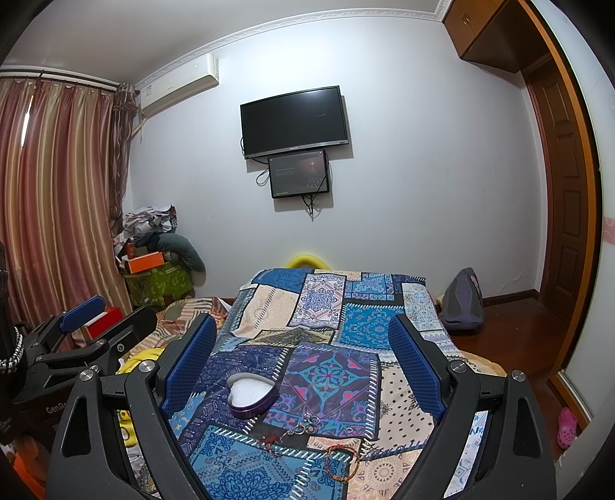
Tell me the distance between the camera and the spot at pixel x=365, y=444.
276 millimetres.
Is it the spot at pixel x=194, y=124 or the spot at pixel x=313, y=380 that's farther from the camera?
The spot at pixel x=194, y=124.
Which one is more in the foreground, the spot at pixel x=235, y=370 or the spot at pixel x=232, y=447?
The spot at pixel x=232, y=447.
